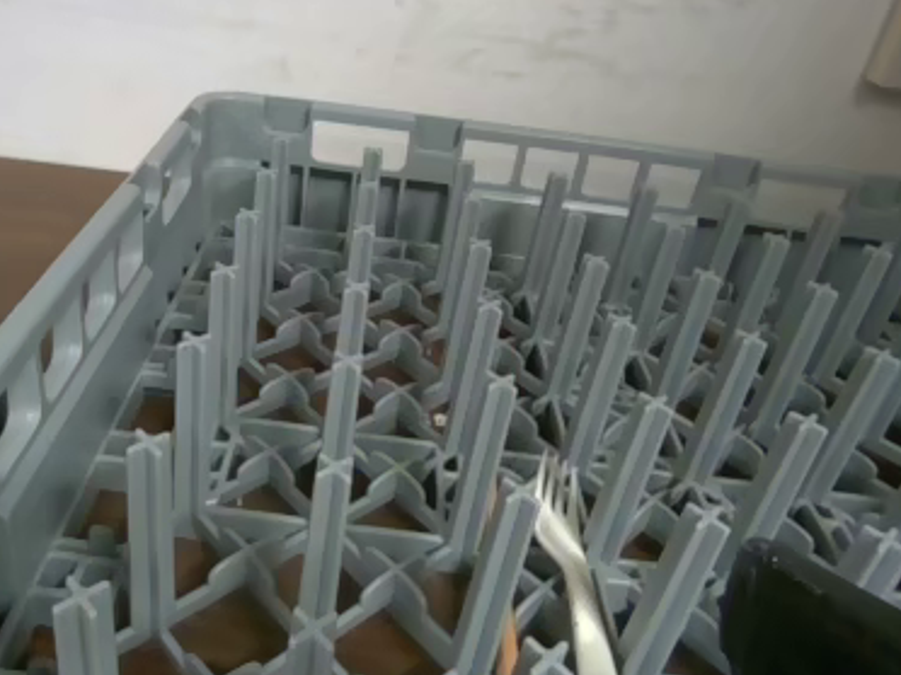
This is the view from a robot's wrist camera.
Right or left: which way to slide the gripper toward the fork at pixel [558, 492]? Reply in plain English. Compared with the jaws, the fork at pixel [558, 492] is off to the right.
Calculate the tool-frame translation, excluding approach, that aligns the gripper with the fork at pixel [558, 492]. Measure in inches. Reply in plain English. The in-plane displacement from the gripper axis to the fork at pixel [558, 492] amounts to 3.4 in to the right and 5.7 in down.
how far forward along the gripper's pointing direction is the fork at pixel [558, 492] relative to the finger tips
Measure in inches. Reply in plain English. For the fingertips to be even with the fork at pixel [558, 492], the arm must advance 7.6 in.
